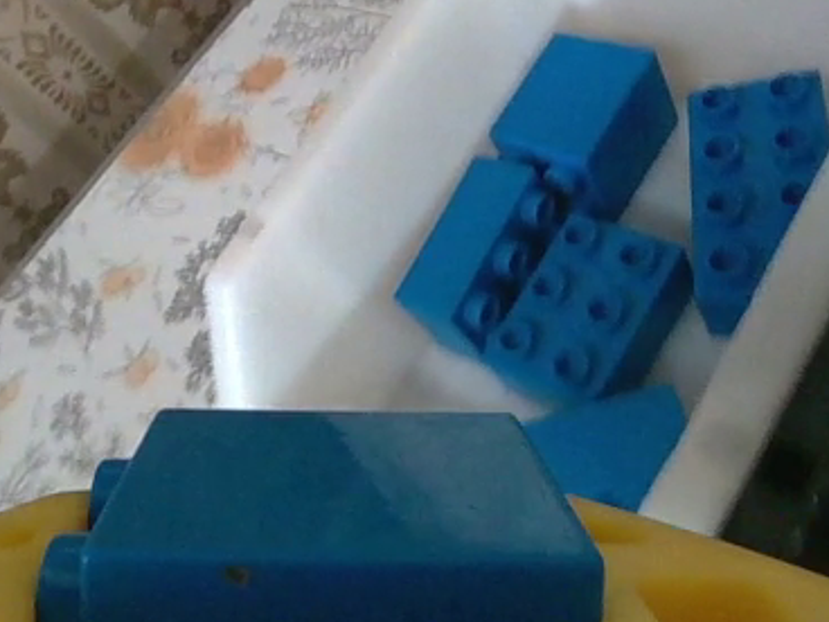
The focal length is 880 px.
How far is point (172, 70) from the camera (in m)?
0.50
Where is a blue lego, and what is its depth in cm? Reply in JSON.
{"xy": [289, 578], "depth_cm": 6.4}
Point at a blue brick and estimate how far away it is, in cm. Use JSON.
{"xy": [591, 116], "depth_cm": 23.2}
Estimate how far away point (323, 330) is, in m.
0.23
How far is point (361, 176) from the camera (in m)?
0.22
